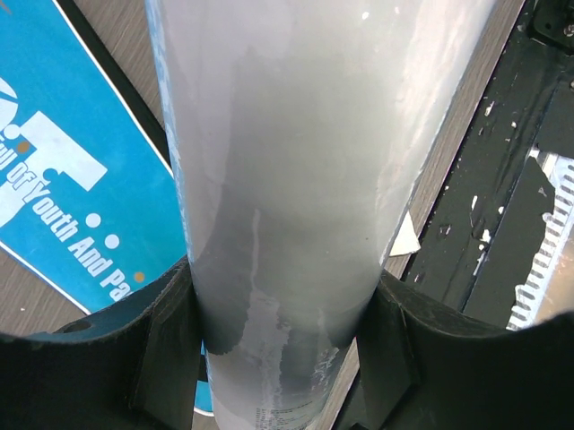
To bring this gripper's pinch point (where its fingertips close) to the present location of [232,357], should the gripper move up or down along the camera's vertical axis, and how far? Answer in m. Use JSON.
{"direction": "down", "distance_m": 0.028}

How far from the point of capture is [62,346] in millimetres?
45

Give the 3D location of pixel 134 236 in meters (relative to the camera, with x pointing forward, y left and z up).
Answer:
(0.292, 0.127, -0.017)

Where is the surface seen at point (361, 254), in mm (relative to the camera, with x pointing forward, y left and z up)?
(82, -17, -9)

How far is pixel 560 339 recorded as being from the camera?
38mm

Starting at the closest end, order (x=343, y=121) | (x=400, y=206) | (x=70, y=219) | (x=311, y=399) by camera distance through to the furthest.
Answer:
1. (x=343, y=121)
2. (x=400, y=206)
3. (x=311, y=399)
4. (x=70, y=219)

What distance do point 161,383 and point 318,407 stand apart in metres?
0.087

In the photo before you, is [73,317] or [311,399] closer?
[311,399]

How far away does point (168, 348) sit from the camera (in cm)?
8.7

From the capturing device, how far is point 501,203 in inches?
13.11

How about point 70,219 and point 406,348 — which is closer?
point 406,348

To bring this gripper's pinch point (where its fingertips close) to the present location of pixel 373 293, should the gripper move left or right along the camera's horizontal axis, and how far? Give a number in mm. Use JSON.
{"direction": "right", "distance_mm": 28}

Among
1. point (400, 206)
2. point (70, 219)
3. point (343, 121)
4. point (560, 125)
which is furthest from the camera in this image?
point (560, 125)

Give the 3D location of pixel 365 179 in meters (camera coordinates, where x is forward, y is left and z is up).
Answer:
(0.065, -0.014, 0.007)

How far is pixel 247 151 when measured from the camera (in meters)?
0.061

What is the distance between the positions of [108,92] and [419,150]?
311 millimetres

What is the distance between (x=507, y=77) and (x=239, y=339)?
378 millimetres

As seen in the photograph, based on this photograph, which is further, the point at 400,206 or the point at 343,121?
the point at 400,206

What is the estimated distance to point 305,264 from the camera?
7.8 centimetres

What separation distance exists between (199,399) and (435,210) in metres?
0.264

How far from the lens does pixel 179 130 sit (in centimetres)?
6.7

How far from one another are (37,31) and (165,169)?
0.167m

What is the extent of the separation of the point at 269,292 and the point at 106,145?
10.77 inches

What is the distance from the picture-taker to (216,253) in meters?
0.083

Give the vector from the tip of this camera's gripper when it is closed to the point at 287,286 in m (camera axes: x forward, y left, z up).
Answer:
(-0.067, -0.003, 0.002)

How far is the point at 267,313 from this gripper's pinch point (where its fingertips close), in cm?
5.9

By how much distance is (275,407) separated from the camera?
131 millimetres
